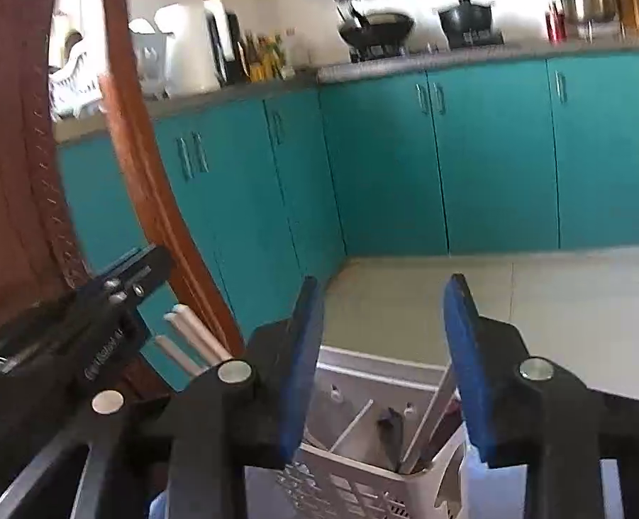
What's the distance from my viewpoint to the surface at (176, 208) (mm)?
Its depth is about 403 millimetres.

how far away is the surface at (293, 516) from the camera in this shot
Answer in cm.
It's 34.9 centimetres away.

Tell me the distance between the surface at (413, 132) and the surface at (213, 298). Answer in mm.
Roughly 1209 millimetres.

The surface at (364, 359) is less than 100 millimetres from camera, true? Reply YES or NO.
NO.

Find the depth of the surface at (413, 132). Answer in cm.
Approximately 145.1 centimetres.

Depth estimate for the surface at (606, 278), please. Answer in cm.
Its depth is about 124.3 centimetres.

